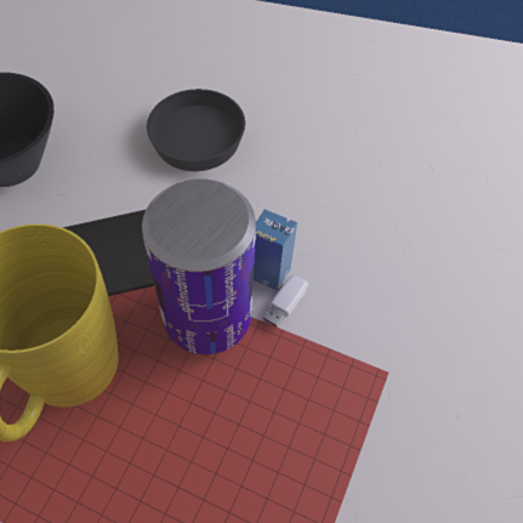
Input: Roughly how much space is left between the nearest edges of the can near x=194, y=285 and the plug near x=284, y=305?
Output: 0.9 cm.
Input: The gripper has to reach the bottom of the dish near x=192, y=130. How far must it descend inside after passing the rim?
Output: 1.4 cm.
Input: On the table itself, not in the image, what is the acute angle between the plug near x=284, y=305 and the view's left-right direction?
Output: 58 deg.
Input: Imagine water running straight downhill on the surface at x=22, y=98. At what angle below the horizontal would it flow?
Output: 64 deg.
